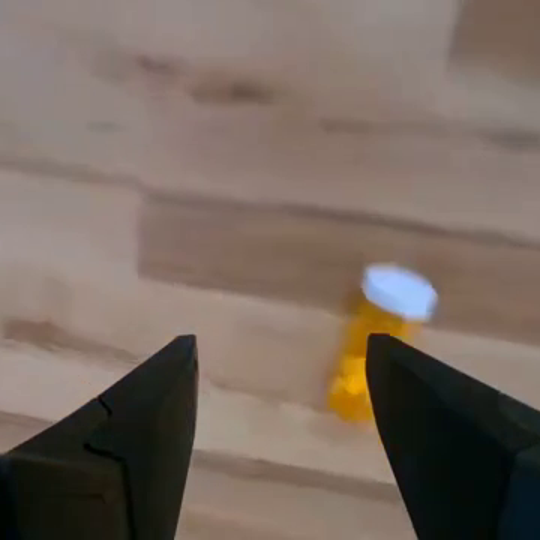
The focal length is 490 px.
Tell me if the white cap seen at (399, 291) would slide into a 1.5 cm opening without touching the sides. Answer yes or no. No
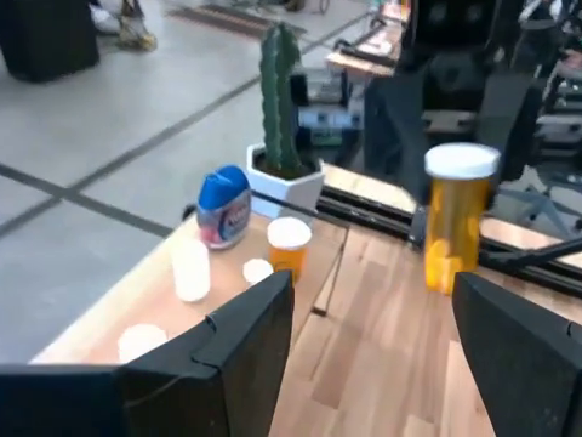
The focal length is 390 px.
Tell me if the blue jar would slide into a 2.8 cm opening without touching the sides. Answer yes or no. No
